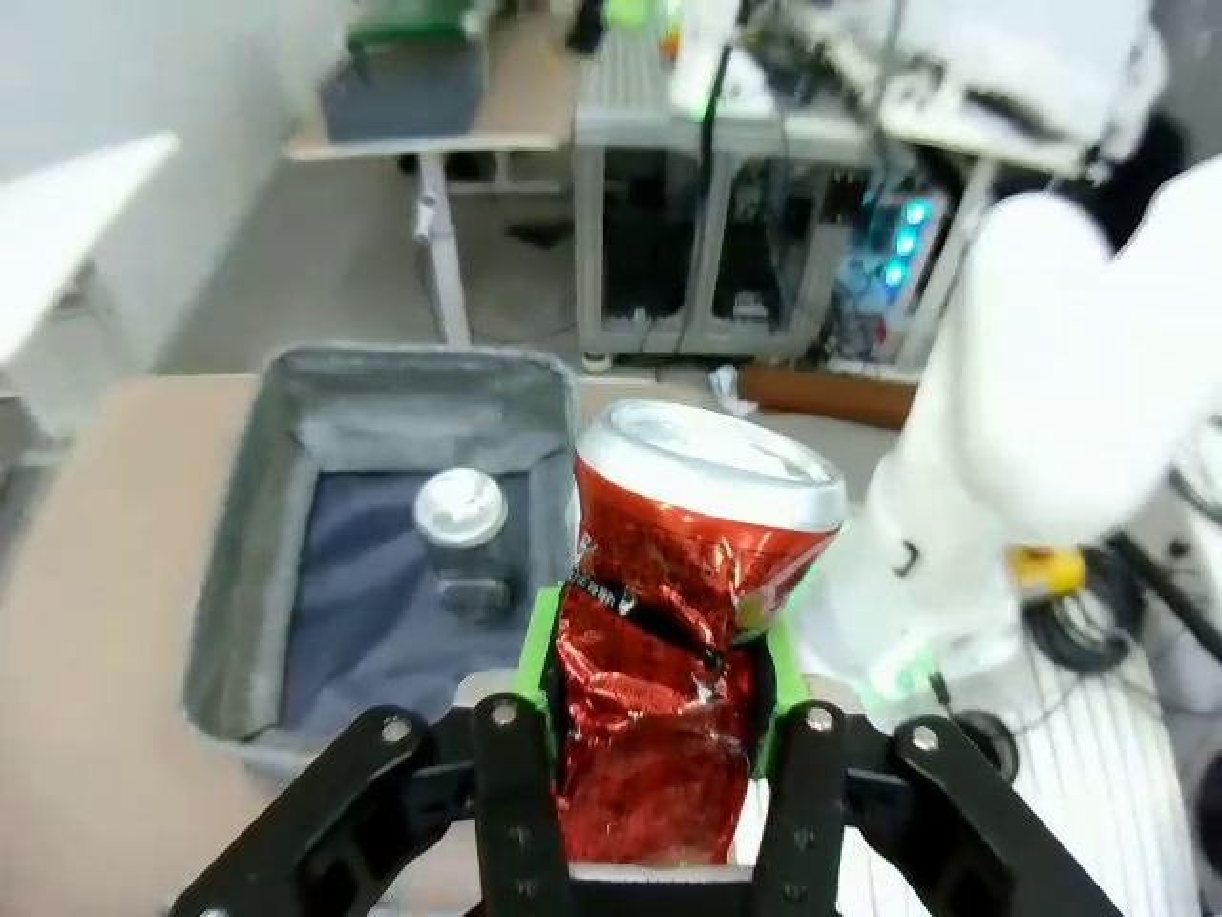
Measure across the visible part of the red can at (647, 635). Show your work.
Actual span ≈ 4.2 cm
Edges: (553, 618), (769, 658)
Span in the image = √((769 - 553)² + (658 - 618)²) = 220 px
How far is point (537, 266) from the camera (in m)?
2.10
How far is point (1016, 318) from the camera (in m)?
0.29
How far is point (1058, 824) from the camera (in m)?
0.48
